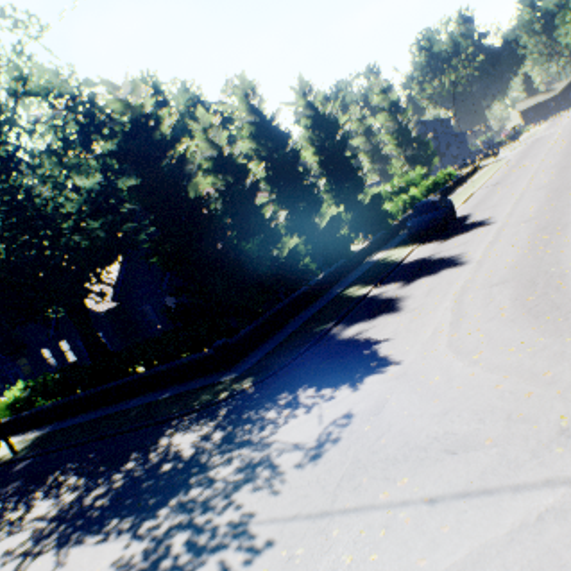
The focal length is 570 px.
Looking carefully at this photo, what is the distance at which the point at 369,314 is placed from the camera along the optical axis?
1799cm

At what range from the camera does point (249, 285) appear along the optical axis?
71.8ft

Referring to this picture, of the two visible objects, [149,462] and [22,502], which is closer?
[149,462]

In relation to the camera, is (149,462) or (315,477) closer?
(315,477)

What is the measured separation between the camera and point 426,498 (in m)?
6.75

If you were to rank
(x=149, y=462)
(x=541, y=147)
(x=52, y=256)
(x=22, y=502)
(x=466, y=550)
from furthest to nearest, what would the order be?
(x=541, y=147) → (x=52, y=256) → (x=22, y=502) → (x=149, y=462) → (x=466, y=550)

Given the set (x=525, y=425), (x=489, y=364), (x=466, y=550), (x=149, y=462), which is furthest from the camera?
(x=149, y=462)

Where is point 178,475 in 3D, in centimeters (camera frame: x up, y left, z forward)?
(-383, 211, 1160)

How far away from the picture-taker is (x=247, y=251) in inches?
857

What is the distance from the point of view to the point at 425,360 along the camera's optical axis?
11454mm

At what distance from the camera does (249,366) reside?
18.0 metres

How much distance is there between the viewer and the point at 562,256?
47.0ft

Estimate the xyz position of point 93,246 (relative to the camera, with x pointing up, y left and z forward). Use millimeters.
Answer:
(1534, 7637, 24046)

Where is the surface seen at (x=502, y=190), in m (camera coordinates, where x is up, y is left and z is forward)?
(5.76, -13.34, 34.27)

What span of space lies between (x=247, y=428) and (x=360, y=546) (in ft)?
20.3

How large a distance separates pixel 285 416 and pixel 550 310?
19.1 feet

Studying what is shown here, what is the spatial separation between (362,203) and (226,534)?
28715mm

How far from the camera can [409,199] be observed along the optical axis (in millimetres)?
40955

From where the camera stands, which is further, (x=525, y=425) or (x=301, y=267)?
(x=301, y=267)

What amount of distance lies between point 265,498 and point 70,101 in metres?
20.5

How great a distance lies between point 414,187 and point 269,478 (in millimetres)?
42796

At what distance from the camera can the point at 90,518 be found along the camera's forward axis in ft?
37.8

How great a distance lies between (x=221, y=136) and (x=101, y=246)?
269 inches
